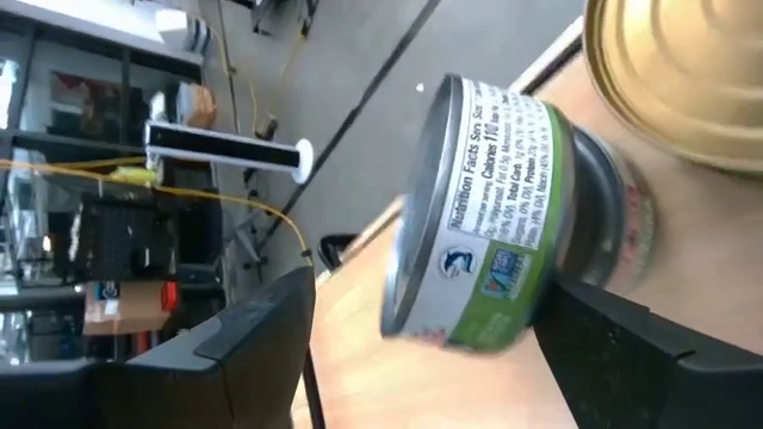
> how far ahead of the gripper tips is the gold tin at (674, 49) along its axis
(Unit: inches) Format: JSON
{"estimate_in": 0.3}
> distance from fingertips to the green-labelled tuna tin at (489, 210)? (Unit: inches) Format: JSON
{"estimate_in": 1.2}
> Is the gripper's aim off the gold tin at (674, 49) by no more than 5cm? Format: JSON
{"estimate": false}
